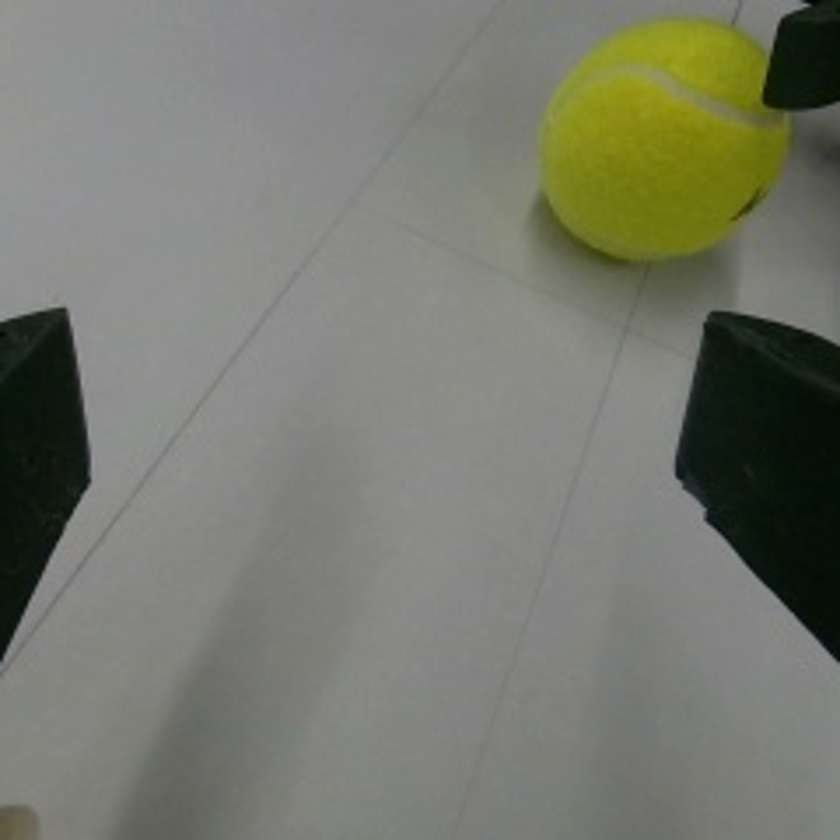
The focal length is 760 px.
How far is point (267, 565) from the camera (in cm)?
16.7
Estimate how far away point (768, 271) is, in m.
0.253
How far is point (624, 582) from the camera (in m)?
0.179
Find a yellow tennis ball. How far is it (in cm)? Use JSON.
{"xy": [663, 134], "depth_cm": 19.2}
